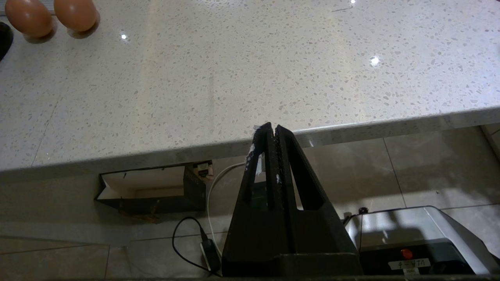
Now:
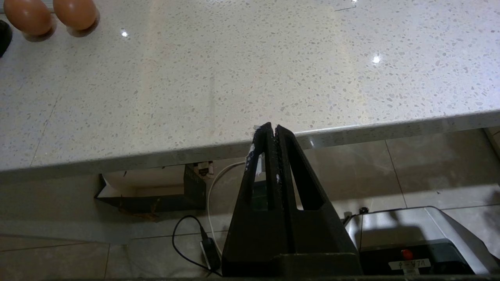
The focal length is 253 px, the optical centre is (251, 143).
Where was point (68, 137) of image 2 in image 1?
[69, 137]
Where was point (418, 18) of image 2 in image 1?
[414, 18]
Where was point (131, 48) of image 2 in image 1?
[130, 49]
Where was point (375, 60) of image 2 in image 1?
[371, 59]
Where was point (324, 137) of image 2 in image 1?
[321, 135]
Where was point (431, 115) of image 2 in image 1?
[426, 113]
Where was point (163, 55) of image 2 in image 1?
[162, 56]
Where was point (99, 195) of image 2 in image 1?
[99, 197]
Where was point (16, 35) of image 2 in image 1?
[17, 37]
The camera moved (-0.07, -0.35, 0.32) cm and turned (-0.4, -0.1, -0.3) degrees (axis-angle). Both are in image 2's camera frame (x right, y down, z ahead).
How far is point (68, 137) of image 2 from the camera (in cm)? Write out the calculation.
In image 1: (69, 137)
Lens distortion: small
Without the rotation = (69, 137) rotated by (0.4, 0.1, 0.3) degrees = (70, 134)
Shift in y = 134 - 137 = -3 px, too small to triangulate
Depth: about 27.0 cm
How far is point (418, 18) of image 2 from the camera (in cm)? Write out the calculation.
In image 1: (414, 18)
Lens distortion: small
Without the rotation = (414, 18) rotated by (0.4, 0.1, 0.3) degrees = (416, 17)
Shift in x = 416 - 418 = -2 px, too small to triangulate
Depth: about 27.7 cm
